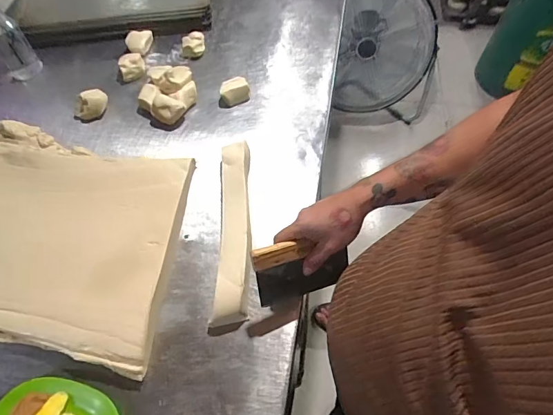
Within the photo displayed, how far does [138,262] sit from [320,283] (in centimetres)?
29.6

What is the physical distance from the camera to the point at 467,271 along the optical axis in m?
0.31

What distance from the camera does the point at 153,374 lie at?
57.9 cm

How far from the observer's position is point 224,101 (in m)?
0.83

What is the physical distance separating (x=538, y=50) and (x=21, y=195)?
189.5cm

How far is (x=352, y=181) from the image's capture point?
1889 millimetres

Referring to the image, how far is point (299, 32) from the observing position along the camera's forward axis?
3.085 ft

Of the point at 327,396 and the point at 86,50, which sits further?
the point at 327,396

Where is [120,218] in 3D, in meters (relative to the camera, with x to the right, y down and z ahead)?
(-0.276, 0.019, 0.676)

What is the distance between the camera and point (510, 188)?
0.32 m

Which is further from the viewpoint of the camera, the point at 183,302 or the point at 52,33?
the point at 52,33

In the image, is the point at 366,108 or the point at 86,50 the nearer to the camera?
the point at 86,50

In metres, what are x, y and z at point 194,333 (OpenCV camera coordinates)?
(-0.130, 0.198, 0.612)

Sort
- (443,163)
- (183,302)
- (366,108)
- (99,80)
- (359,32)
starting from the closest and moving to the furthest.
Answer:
1. (443,163)
2. (183,302)
3. (99,80)
4. (359,32)
5. (366,108)

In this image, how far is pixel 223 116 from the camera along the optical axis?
809mm

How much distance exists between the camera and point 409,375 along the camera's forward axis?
1.137 ft

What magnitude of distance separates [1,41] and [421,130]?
164.5 centimetres

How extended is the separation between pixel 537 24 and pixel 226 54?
1.38m

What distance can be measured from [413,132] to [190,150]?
53.16 inches

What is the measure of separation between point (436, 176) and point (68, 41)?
0.94 meters

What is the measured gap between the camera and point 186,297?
25.26 inches

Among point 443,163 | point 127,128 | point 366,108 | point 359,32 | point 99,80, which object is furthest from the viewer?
point 366,108

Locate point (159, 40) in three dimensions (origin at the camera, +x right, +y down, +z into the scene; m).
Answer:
(-0.288, -0.413, 0.946)
